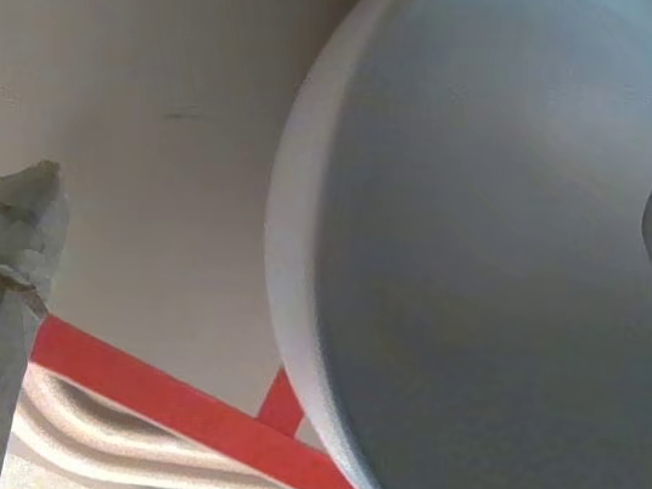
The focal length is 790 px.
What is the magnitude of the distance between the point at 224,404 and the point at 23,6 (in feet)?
0.280

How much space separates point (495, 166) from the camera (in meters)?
0.162

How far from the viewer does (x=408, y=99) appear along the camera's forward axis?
15.2 centimetres

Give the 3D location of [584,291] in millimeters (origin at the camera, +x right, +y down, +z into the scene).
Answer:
(52, 9, 161)

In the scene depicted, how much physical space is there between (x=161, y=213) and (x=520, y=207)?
0.239ft

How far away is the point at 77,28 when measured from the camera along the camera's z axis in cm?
14.4

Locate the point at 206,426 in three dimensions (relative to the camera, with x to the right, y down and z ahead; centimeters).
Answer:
(-2.4, 3.7, 15.9)

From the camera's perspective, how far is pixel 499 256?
16.3cm

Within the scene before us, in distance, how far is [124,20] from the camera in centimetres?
14.7

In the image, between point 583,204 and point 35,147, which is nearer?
point 35,147

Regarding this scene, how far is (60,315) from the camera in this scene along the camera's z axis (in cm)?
14.6

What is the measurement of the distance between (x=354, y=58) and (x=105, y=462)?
18.8 centimetres

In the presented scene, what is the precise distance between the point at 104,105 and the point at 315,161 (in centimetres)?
6.2

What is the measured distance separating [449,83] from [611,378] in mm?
65

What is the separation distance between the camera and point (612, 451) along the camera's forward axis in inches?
5.72

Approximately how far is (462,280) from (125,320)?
68 millimetres

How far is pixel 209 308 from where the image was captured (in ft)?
0.518

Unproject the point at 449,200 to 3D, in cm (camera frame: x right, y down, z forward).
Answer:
(2.5, -0.9, 16.1)

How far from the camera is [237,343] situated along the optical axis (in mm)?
160
